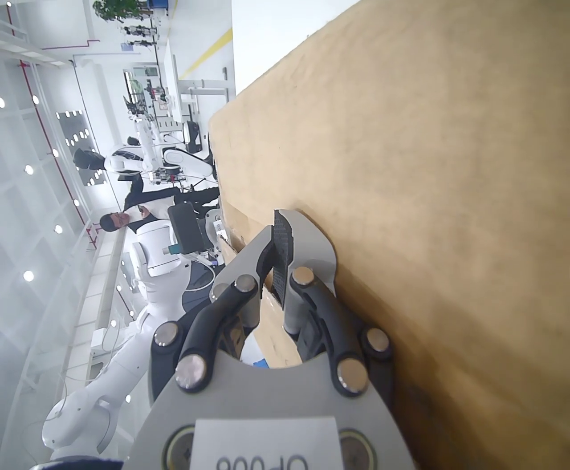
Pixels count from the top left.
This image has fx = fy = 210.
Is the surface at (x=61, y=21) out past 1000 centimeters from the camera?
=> No.
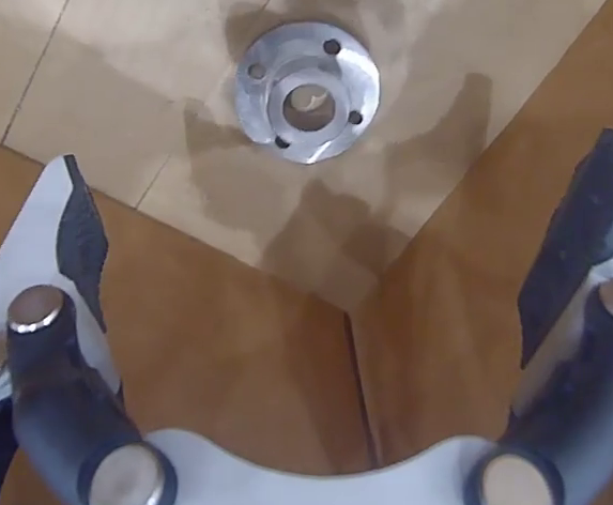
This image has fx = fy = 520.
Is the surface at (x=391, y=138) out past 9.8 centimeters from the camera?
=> Yes.
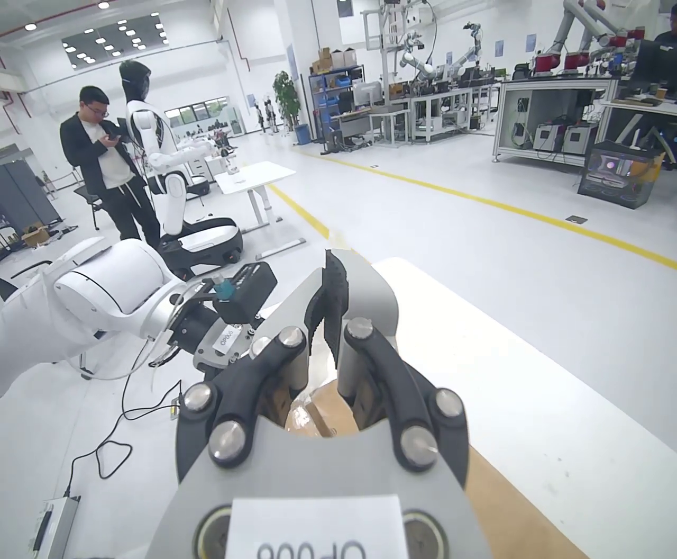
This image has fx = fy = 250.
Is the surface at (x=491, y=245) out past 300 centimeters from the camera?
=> No.
